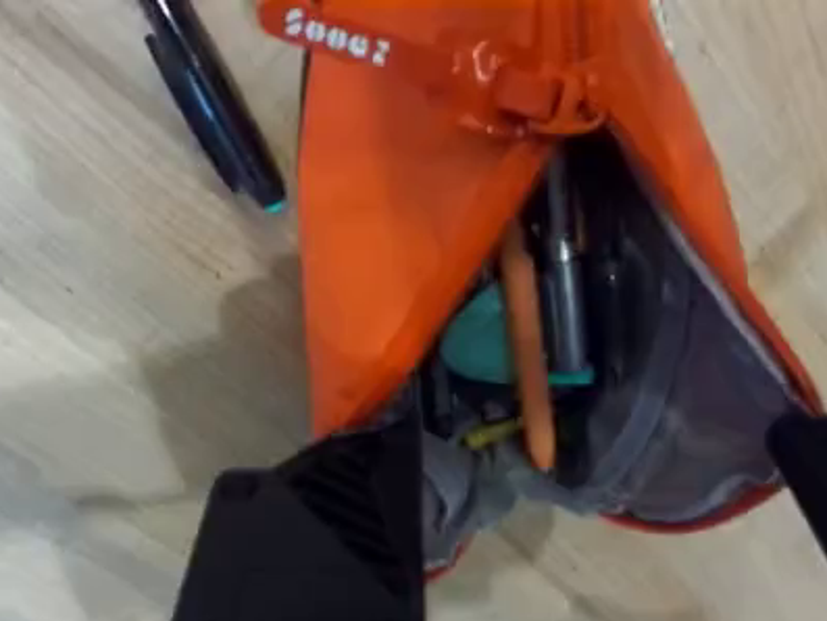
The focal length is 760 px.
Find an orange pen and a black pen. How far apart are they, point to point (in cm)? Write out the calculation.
Orange pen: at (530, 344), depth ≈ 24.0 cm
Black pen: at (207, 101), depth ≈ 21.1 cm
Difference across the image ≈ 11.5 cm
Depth difference = 24.0 - 21.1 = 2.9 cm
Total distance = sqrt(difference across the image^2 + depth difference^2) = sqrt(11.5^2 + 2.9^2) = 11.9 cm
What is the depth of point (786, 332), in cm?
31.7
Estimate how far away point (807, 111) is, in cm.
27.0
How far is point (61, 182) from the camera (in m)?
0.221
